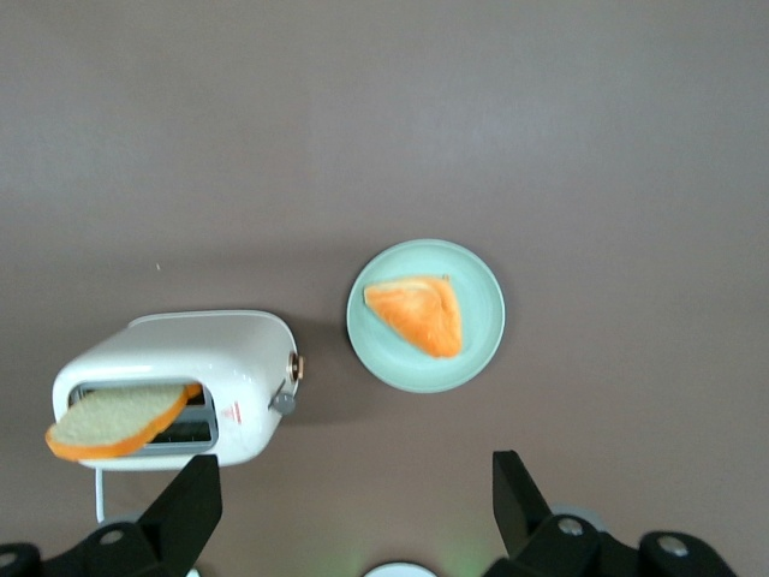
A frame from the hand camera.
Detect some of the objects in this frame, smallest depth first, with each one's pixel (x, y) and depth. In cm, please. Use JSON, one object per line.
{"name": "bread slice", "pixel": [106, 423], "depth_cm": 42.9}
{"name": "white toaster", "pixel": [248, 364], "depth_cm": 47.6}
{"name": "bread slice", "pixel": [424, 310], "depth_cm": 56.5}
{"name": "light green plate", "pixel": [399, 364], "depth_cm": 61.8}

